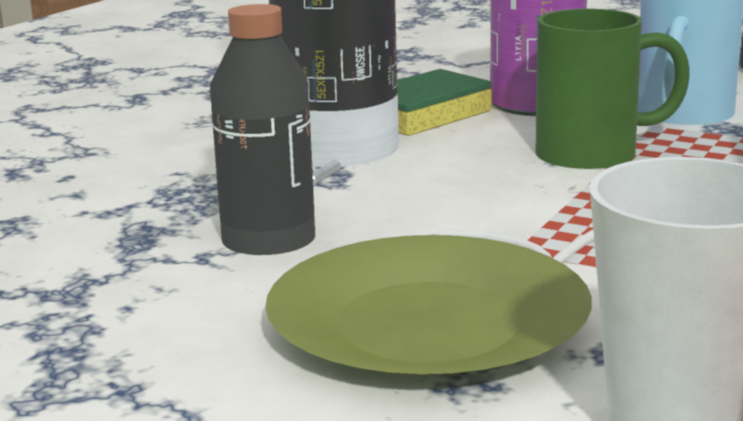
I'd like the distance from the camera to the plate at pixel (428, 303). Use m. 0.664
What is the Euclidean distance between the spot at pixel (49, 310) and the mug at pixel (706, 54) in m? 0.513
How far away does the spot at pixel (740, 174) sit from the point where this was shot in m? 0.530
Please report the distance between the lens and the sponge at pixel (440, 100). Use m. 0.954
